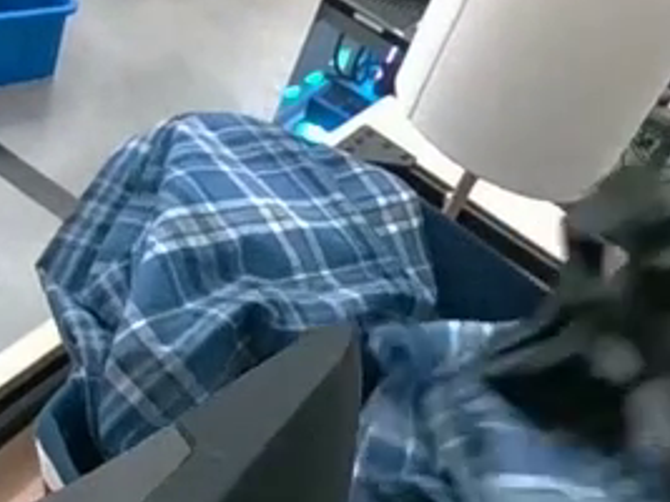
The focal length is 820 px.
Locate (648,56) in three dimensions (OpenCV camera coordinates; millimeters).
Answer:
(182, -114, 448)

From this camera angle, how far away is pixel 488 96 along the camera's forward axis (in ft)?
1.54

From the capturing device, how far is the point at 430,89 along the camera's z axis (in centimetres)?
49.2

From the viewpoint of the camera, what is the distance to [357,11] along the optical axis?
6.341ft

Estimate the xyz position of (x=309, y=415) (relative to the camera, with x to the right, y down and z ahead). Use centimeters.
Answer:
(-0.2, 1.6, 8.3)

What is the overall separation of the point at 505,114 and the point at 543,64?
37 millimetres

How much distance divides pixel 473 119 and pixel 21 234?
1565 mm

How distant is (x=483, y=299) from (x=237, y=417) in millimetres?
455

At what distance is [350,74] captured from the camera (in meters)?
2.02

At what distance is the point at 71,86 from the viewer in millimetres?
2298

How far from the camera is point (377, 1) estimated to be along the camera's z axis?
199.8 cm

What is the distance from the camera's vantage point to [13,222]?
1.88m

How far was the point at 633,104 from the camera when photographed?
472 mm
